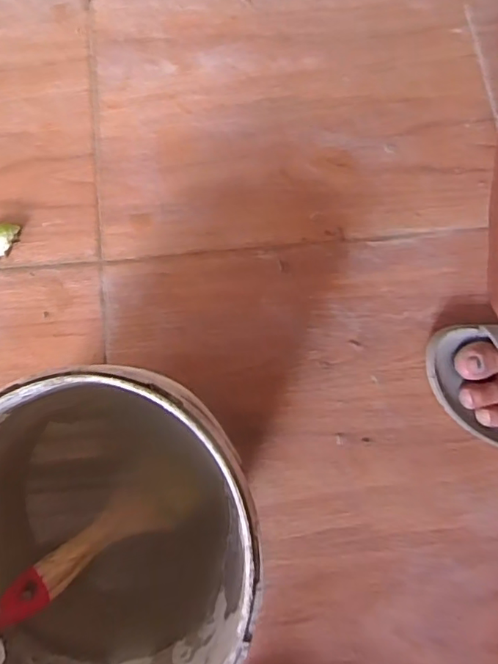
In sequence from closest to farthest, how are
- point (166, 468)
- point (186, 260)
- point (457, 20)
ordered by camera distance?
point (166, 468), point (186, 260), point (457, 20)

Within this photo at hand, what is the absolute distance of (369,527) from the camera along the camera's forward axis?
0.483 meters

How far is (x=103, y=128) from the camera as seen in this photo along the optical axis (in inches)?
19.37

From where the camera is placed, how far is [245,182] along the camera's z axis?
0.502 meters

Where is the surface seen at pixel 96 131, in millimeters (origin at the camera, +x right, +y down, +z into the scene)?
(-153, -202, 492)

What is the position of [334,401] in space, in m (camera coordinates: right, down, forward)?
(0.069, 0.054, 0.490)

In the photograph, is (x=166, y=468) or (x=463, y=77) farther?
(x=463, y=77)

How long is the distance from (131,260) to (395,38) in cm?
35.8

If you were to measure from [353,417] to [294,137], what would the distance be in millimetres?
266

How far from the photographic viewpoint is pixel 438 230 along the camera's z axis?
516mm

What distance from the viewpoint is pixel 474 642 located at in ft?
1.593

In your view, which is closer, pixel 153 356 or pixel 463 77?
pixel 153 356

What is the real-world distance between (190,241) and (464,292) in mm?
251

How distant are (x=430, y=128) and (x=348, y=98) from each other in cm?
8.4

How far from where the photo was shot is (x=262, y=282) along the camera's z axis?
1.614 feet

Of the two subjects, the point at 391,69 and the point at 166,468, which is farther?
the point at 391,69

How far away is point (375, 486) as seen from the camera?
1.595 feet

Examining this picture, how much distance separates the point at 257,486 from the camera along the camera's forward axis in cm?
47.1

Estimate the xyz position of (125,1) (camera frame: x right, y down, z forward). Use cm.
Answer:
(-13.2, -35.6, 50.9)

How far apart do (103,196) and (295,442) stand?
28.2 cm

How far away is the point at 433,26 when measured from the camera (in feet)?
1.778

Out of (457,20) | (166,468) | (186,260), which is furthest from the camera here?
(457,20)

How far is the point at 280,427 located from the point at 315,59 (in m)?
0.364
